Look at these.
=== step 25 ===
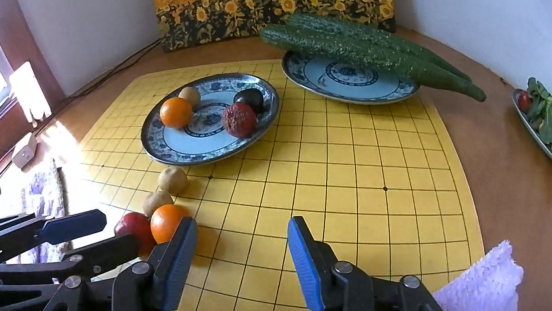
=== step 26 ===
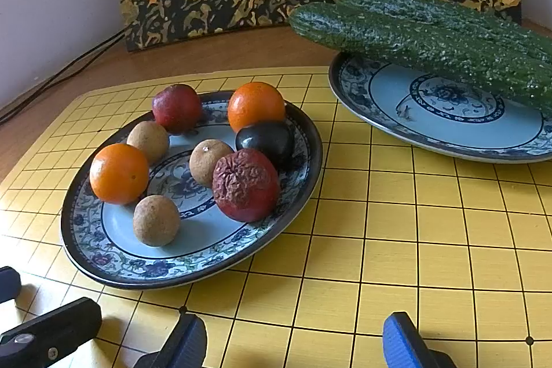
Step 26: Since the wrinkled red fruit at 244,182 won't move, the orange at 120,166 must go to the right in the image to meet it.
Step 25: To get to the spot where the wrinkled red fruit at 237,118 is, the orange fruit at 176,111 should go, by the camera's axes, 6.3 cm to the right, 1.4 cm down and 3.0 cm back.
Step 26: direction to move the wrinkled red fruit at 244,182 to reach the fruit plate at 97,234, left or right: left
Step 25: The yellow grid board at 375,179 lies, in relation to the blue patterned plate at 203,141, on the right side of it in the image.
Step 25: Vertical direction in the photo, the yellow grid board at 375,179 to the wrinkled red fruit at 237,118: up.
